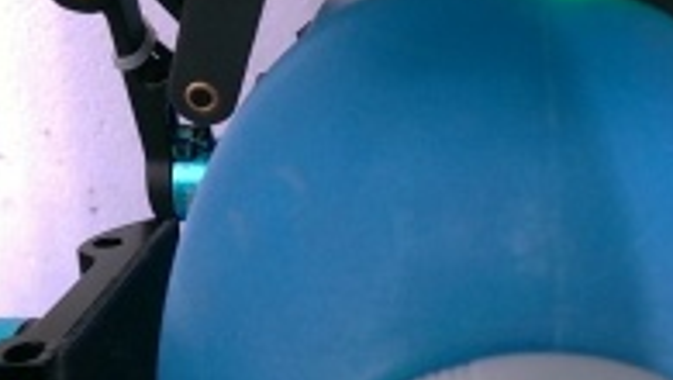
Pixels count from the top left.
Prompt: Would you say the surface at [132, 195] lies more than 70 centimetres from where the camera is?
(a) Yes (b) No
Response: (b)

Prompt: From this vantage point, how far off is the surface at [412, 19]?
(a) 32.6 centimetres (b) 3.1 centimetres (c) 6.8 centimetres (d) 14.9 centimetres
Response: (c)

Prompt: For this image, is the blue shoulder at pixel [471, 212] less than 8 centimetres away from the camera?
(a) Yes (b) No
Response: (a)

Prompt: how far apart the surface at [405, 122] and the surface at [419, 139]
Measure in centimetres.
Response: 0.2 centimetres.

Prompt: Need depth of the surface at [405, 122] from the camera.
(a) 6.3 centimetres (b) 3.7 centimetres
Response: (a)

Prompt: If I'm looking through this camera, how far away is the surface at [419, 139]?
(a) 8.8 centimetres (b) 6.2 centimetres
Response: (b)

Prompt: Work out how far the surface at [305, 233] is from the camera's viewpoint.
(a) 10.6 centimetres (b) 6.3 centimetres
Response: (b)

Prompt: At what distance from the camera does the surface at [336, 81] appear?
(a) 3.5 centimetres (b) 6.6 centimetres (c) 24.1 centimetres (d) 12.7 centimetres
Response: (b)

